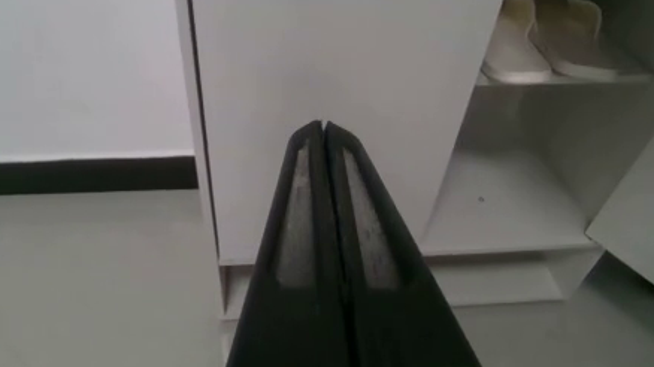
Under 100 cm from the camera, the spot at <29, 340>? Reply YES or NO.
YES

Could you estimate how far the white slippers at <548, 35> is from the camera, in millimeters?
It's about 526 mm away.

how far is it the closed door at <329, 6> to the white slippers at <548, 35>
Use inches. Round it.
Estimated: 12 in.

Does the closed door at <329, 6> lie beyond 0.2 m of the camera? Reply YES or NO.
YES

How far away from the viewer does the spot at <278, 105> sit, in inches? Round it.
It's 15 in away.

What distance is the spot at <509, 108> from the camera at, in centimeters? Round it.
That's 74 cm.

